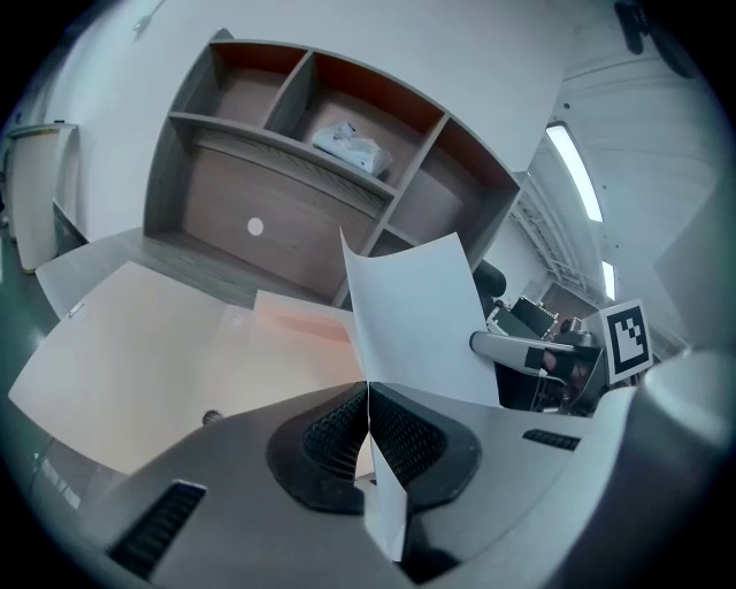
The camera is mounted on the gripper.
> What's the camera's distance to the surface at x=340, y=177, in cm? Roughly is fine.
38 cm.
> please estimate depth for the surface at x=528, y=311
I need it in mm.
1609 mm.
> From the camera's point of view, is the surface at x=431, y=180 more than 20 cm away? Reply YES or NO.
YES.
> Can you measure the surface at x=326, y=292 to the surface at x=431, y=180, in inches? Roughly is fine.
18 in.
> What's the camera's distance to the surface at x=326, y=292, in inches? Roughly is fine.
21 in.
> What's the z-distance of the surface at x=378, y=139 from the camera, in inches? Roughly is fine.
14 in.
